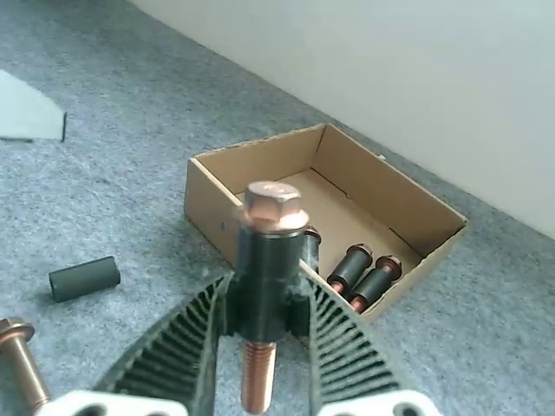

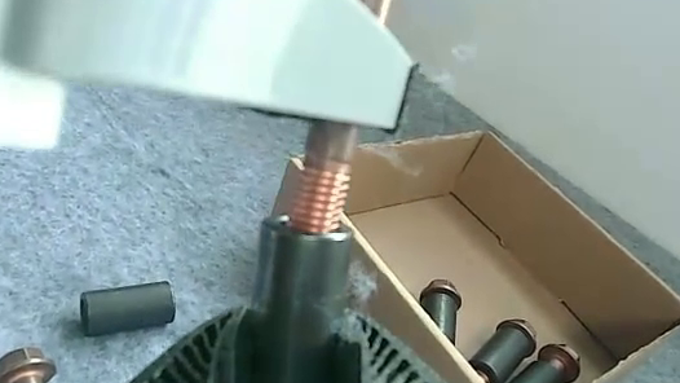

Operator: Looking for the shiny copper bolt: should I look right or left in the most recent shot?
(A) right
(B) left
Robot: (B) left
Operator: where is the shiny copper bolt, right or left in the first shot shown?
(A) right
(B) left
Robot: (B) left
